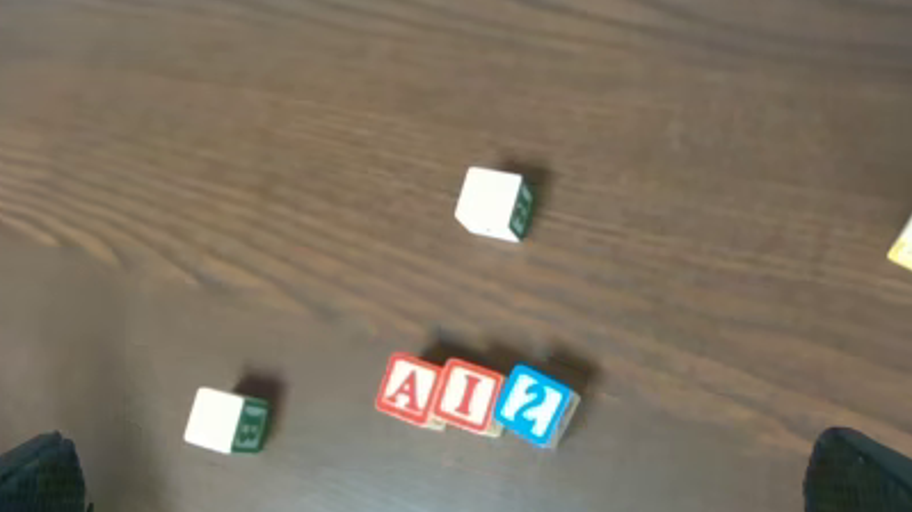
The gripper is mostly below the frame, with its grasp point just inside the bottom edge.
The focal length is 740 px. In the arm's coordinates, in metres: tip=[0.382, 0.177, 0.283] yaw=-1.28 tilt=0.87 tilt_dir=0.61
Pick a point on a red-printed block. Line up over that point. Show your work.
Red-printed block: at (412, 378)
Spot straight below the gripper: (652, 507)
Gap right in the image ≈ -0.110 m
Gap up in the image ≈ 0.062 m
Image right, in the arm's axes = (cos(yaw), sin(yaw)) = (cos(-1.28), sin(-1.28)) = (0.287, -0.958)
Image up, in the arm's axes = (-sin(yaw), cos(yaw)) = (0.958, 0.287)
Move = gap right * image right + gap up * image up = -0.110 * (0.287, -0.958) + 0.062 * (0.958, 0.287) = (0.028, 0.123) m
New position = tip + move = (0.382, 0.177) + (0.028, 0.123) = (0.410, 0.300) m
Length of the move = sqrt(0.028^2 + 0.123^2) = 0.126 m
Lined up before the move (within 0.02 m)? 0.126 >= 0.02, so no
